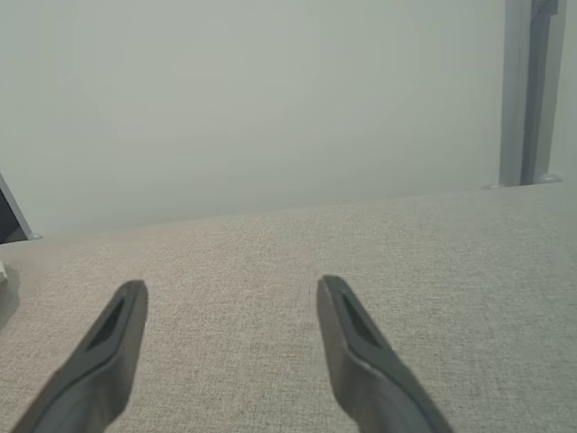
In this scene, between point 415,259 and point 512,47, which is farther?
point 512,47

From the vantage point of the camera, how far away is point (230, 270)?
346mm

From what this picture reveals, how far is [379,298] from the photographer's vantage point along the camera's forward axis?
28.0 cm

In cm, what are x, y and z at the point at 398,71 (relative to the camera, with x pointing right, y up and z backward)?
(15.6, 20.7, -65.9)

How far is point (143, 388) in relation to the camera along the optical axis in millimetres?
236

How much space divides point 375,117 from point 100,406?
0.67 m

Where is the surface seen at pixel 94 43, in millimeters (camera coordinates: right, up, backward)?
(-324, 291, -696)

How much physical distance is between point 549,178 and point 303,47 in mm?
419

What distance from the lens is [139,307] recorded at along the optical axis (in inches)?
3.67

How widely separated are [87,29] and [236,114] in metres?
0.28

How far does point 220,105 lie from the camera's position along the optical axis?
715mm

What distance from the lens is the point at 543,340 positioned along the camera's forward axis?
231 mm

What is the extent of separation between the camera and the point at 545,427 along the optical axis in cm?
18.8

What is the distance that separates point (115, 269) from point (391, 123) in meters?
0.48

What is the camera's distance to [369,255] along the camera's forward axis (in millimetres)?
333

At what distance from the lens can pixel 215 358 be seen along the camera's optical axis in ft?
0.82

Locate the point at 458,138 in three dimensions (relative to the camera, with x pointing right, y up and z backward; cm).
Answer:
(25.2, 11.5, -69.0)

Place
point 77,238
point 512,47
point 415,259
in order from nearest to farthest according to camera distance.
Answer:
1. point 415,259
2. point 77,238
3. point 512,47

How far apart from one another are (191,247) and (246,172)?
0.37 metres

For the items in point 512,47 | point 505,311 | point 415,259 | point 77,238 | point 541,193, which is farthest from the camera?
point 512,47

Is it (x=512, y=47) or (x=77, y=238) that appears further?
(x=512, y=47)

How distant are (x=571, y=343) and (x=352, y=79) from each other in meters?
0.52

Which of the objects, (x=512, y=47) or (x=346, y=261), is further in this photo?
(x=512, y=47)
